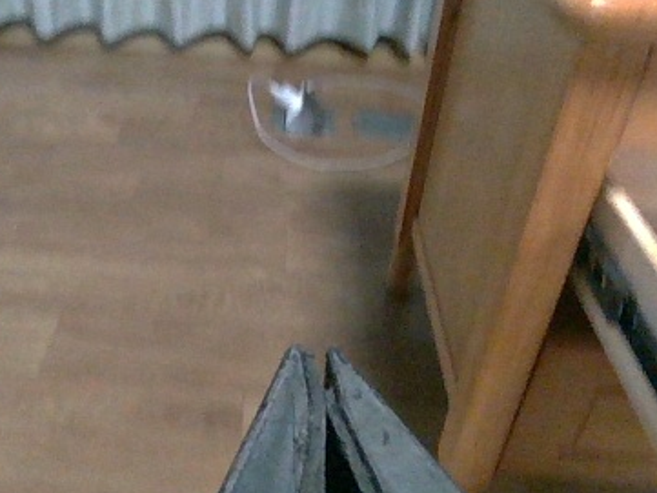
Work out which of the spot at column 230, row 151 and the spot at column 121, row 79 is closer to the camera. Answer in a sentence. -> It's the spot at column 230, row 151.
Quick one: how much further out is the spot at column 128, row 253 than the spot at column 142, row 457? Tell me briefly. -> Close to 28.2 centimetres.
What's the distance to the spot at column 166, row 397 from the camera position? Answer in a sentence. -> I'd estimate 82.0 centimetres.
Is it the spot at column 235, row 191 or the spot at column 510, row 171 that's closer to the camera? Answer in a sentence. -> The spot at column 510, row 171 is the nearer one.
